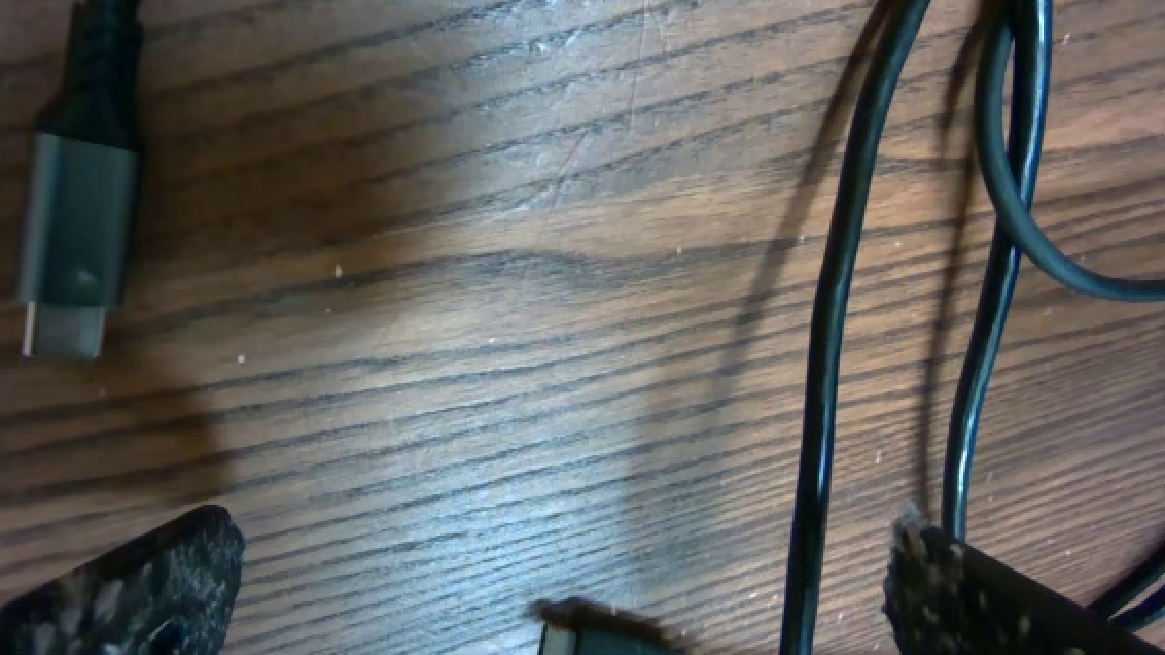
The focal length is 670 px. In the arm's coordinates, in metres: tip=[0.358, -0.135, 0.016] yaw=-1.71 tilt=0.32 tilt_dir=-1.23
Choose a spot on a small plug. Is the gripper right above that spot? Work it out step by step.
Small plug: pixel (87, 124)
Where the gripper would land: (526, 459)
Offset right in the image ≈ -0.056 m
Offset up in the image ≈ 0.058 m
Image right, in the arm's axes = (cos(yaw), sin(yaw)) = (cos(-1.71), sin(-1.71)) = (-0.139, -0.990)
Image up, in the arm's axes = (-sin(yaw), cos(yaw)) = (0.990, -0.139)
Move = offset right × image right + offset up × image up = -0.056 × (-0.139, -0.990) + 0.058 × (0.990, -0.139) = (0.065, 0.047) m
Target = tip + move = (0.358, -0.135) + (0.065, 0.047) = (0.423, -0.088) m
Distance to move = √(0.065² + 0.047²) = 0.080 m
Lined up (within 0.02 m)? 0.080 ≥ 0.02, so no
